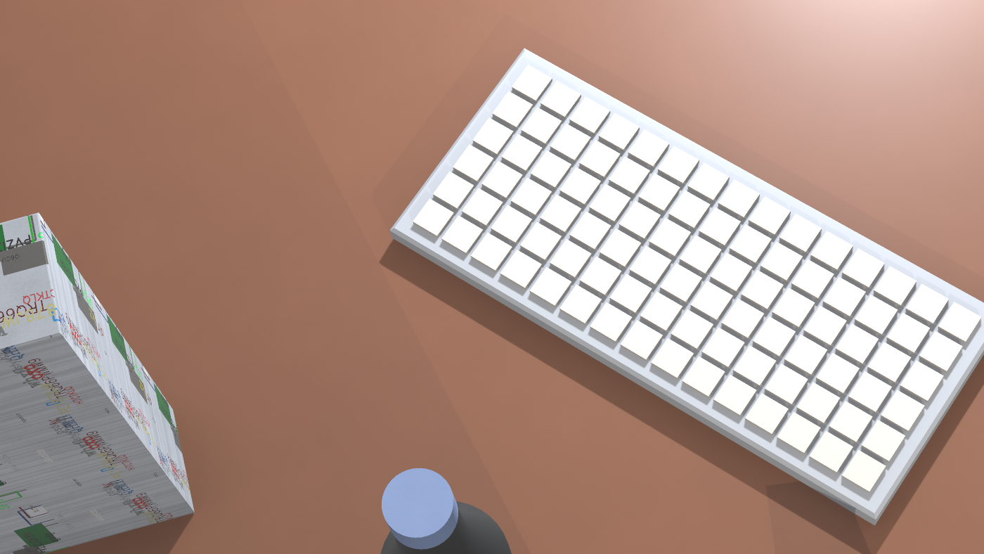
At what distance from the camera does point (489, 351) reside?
123.1cm

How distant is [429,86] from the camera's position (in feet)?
4.25

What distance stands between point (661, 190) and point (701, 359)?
0.10 m

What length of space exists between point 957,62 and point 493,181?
26.2cm

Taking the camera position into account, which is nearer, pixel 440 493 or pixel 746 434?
pixel 440 493

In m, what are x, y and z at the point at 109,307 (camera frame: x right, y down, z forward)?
(-0.208, 0.017, 1.264)

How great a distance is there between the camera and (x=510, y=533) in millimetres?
1190

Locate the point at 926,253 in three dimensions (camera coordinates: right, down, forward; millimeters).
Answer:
(229, -12, 1227)

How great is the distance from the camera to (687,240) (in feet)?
4.03

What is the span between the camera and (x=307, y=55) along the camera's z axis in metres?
1.31

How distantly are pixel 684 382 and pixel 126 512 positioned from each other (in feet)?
0.96

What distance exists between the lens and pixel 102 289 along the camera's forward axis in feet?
4.16

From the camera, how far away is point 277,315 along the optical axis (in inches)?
49.27

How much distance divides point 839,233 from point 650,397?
0.13 metres

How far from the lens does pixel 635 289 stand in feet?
4.00

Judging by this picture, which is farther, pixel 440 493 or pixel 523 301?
pixel 523 301

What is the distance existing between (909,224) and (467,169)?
238 millimetres

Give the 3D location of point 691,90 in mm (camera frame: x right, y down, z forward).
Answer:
(110, -103, 1279)

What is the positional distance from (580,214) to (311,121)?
0.545 feet

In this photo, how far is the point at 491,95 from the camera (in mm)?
1275
